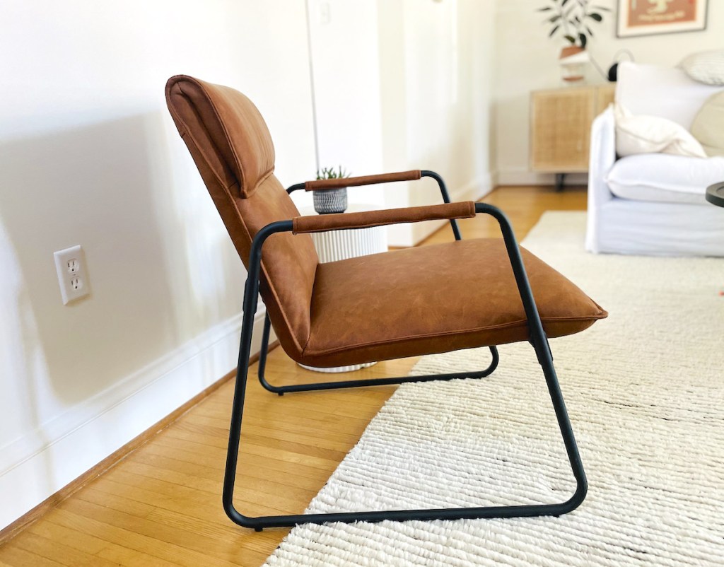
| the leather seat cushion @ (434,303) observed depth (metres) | 1.7 |
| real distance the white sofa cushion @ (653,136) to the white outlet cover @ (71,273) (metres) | 2.4 |
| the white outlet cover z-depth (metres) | 1.9 |
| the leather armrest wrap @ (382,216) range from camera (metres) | 1.6 |
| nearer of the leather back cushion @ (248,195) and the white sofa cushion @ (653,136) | leather back cushion |
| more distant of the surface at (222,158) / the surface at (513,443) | surface at (513,443) |
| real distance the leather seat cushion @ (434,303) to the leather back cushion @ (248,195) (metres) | 0.4 |
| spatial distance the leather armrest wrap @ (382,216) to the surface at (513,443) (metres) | 0.7 |
